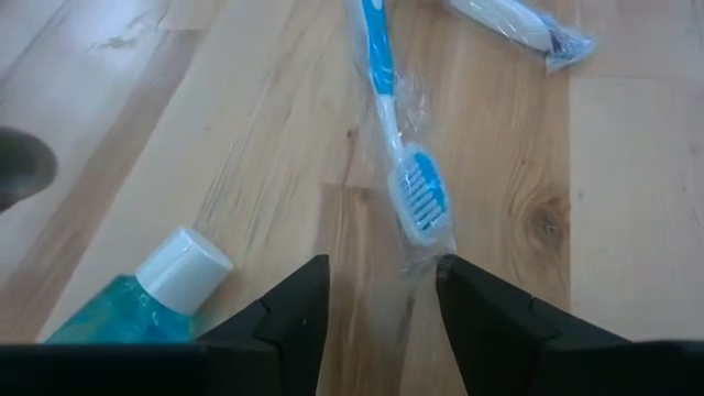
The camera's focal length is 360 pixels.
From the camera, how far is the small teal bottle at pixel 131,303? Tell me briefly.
Close to 10.5cm.
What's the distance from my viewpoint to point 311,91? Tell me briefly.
Estimated at 15.8cm.
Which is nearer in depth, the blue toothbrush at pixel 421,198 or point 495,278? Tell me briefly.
Point 495,278, by the look of it.
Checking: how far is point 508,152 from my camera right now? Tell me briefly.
About 12.7cm from the camera.
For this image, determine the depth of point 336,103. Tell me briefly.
Roughly 15.3cm.
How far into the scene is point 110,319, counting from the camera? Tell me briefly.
Maybe 10.5cm.
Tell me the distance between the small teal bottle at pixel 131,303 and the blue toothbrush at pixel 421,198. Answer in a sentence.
They're about 9.3cm apart.
